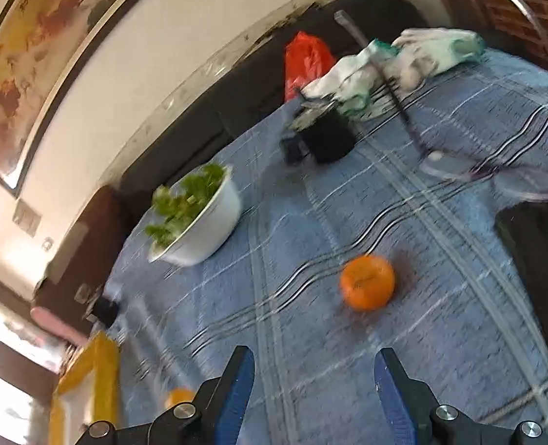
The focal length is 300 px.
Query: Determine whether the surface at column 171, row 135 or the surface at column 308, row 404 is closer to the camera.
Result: Going with the surface at column 308, row 404.
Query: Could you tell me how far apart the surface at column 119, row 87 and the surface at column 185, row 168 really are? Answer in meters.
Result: About 0.70 meters.
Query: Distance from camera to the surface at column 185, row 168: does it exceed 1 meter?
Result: yes
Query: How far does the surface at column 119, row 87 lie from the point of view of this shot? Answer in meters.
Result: Close to 1.49 meters.
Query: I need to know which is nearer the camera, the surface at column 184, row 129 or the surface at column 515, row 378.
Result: That's the surface at column 515, row 378.
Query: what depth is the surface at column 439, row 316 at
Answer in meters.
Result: It's about 0.14 meters away.
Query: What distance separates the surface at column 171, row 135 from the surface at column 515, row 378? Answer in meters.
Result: Approximately 1.70 meters.
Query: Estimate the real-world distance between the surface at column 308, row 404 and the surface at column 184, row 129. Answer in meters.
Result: I'd say 1.56 meters.
